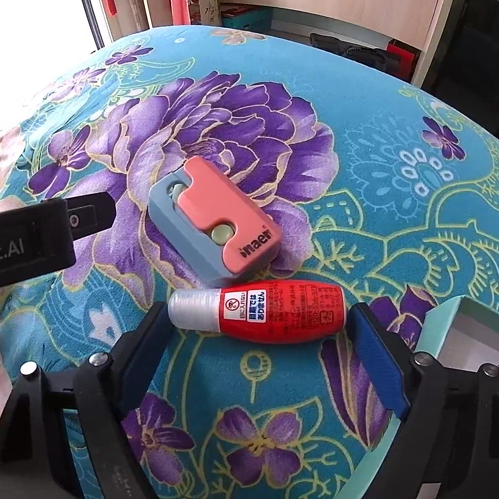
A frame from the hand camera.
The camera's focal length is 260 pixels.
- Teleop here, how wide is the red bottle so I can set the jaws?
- Around 0.026 meters
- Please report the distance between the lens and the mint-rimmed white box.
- Around 0.088 meters
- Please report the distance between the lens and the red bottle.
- Around 0.103 meters
